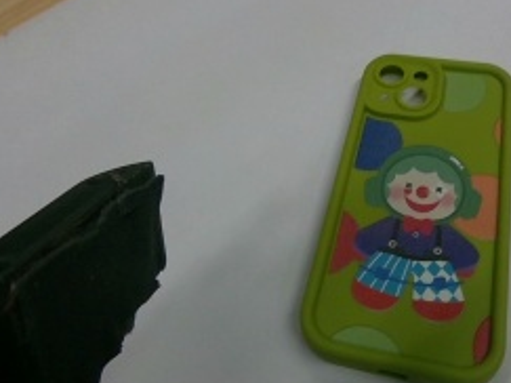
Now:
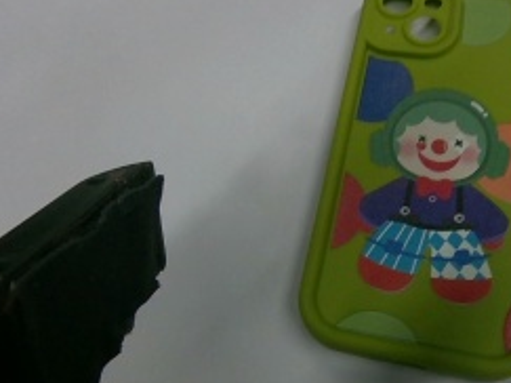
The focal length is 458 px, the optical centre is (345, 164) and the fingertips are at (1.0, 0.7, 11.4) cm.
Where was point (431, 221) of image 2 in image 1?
[414, 253]
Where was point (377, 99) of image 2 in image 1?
[372, 152]
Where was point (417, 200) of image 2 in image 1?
[403, 235]
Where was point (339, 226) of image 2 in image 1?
[336, 255]
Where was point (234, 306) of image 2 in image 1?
[240, 323]
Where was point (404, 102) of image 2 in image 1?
[394, 155]
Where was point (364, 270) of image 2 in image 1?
[357, 292]
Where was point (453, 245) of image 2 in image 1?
[432, 273]
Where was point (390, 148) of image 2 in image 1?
[381, 192]
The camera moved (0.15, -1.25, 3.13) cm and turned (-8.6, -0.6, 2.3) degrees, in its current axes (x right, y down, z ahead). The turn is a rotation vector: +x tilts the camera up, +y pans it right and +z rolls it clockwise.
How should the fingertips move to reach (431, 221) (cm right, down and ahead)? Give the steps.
Same point in image 1: (414, 253)
Lens distortion: small
With the camera's turn undone = (414, 253) rotated by (8.6, 0.6, -2.3) degrees = (420, 180)
Disparity in y = 180 - 221 = -41 px
Pixels from centre = 180 - 164 = 16 px
Depth = (focal length * move down - pixels from centre * move ahead) / disparity = (458 * (-1.25) - 16 * 3.13) / (-41) = (-572.5 - 50.08) / (-41) = -622.58 / (-41) = 15.2 cm
Right of the camera = (x - centre x) * depth / focal length = (431 - 345) * 15.2 / 458 = 2.9 cm
Down from the camera = (y - centre y) * depth / focal length = (221 - 164) * 15.2 / 458 = 1.9 cm
From the fingertips = (right, down, depth) - fingertips = (2.9, 1.9, 15.2) - (1.0, 0.7, 11.4) = (1.9, 1.2, 3.8) cm
If I closed now, would that point be between the fingertips? no
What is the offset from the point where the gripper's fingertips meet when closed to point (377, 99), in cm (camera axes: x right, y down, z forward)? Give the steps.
Same point in image 1: (372, 152)
Lens distortion: small
With the camera's turn undone = (372, 152) rotated by (8.6, 0.6, -2.3) degrees = (375, 81)
Disparity in y = 81 - 99 = -18 px
Pixels from centre = 81 - 164 = -83 px
Depth = (focal length * move down - pixels from centre * move ahead) / disparity = (458 * (-1.25) - (-83) * 3.13) / (-18) = (-572.5 - (-259.79)) / (-18) = -312.71 / (-18) = 17.4 cm
Right of the camera = (x - centre x) * depth / focal length = (377 - 345) * 17.4 / 458 = 1.2 cm
Down from the camera = (y - centre y) * depth / focal length = (99 - 164) * 17.4 / 458 = -2.5 cm
From the fingertips = (right, down, depth) - fingertips = (1.2, -2.5, 17.4) - (1.0, 0.7, 11.4) = (0.2, -3.2, 6.0) cm
If I closed now, would that point be between the fingertips? no
